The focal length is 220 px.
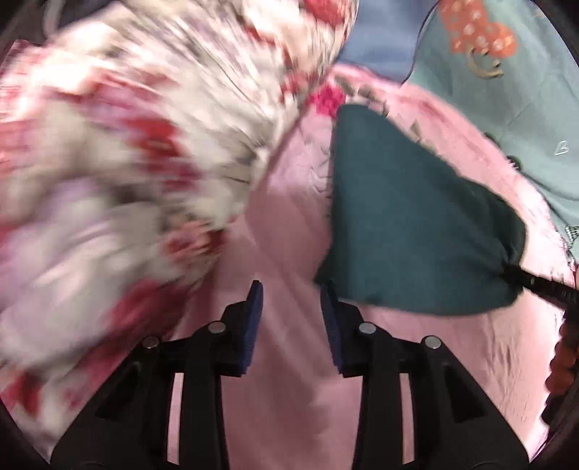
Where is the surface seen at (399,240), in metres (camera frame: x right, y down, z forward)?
(0.090, 0.008, 0.168)

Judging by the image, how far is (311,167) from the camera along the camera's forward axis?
0.675 ft

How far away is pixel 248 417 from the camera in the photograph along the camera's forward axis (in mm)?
114

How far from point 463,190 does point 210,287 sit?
0.844ft

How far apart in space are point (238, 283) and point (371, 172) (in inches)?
5.58

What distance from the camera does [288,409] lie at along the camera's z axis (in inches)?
4.74

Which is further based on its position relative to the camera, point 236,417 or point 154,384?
point 236,417

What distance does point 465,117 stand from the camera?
302 millimetres

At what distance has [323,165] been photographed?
0.207m

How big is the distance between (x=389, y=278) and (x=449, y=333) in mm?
99

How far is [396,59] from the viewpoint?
0.782ft

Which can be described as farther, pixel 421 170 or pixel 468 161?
pixel 468 161

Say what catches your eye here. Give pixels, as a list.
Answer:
- teal blanket [507, 90]

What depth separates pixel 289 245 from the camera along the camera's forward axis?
0.565 ft

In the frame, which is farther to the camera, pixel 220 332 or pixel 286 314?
pixel 286 314

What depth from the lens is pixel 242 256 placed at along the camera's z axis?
0.164 meters

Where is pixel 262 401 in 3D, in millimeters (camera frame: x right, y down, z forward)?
(-18, 116, 121)

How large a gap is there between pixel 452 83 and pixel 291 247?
43.2cm
